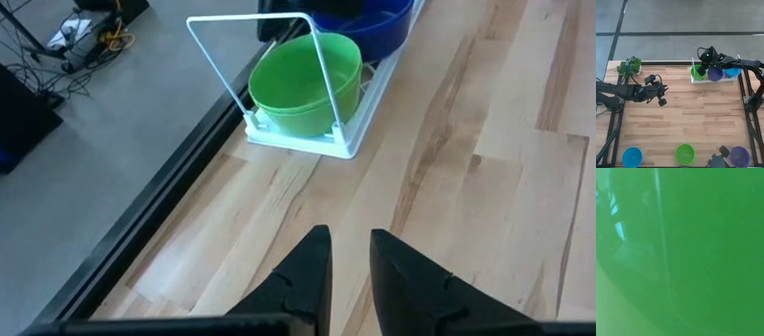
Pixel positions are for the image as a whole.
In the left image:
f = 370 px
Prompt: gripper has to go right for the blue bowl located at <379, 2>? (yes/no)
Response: yes

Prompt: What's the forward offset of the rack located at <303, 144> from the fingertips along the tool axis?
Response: Something like 11.4in.

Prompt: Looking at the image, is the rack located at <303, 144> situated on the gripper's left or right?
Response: Pretty sure it's left.

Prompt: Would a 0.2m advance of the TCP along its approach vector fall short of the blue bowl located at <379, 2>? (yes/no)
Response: yes

